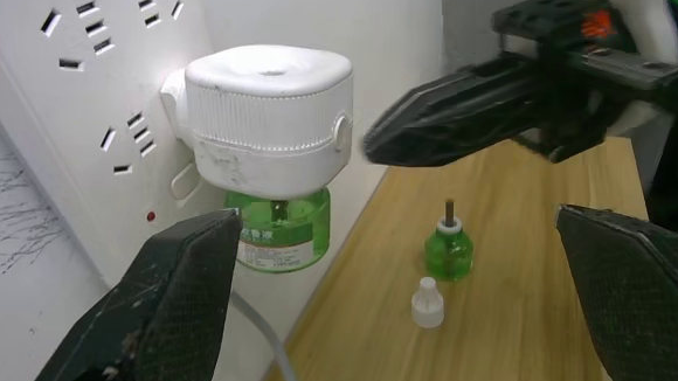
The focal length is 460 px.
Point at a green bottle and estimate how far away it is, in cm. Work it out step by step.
Position in the image: (448, 247)
Endpoints: (426, 241), (471, 241)
Apparent size = 471 − 426 = 45 px
True size ≈ 3.9 cm
Distance from the camera = focal length × true size / apparent size = 460 × 3.9 / 45 = 39.9 cm
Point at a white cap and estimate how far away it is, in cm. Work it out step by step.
Position in the image: (427, 305)
Endpoints: (412, 302), (443, 302)
Apparent size = 443 − 412 = 31 px
True size ≈ 2.5 cm
Distance from the camera = focal length × true size / apparent size = 460 × 2.5 / 31 = 37.1 cm
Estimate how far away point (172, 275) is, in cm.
6.9
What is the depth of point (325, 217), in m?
0.185
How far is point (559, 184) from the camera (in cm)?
51.9
